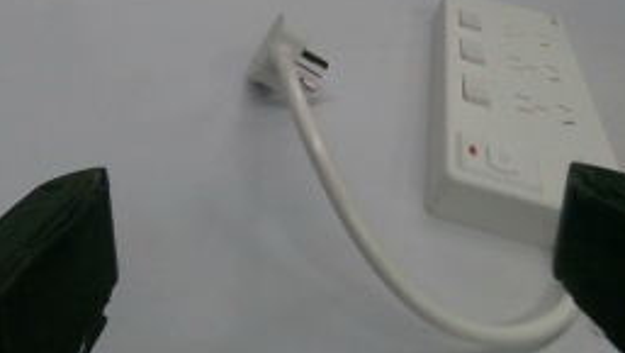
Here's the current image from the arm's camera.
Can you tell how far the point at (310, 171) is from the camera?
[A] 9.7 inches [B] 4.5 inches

[A]

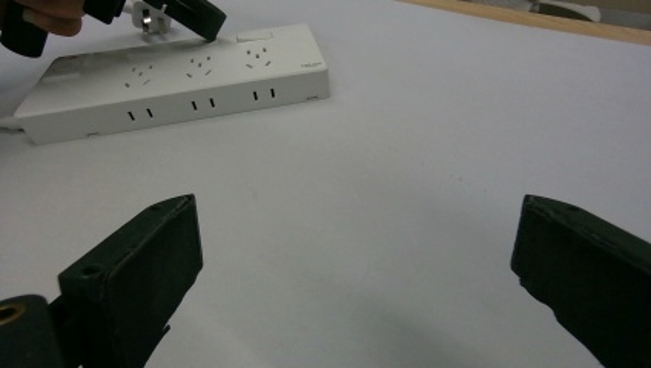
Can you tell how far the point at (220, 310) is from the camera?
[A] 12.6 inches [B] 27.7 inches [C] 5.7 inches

[C]

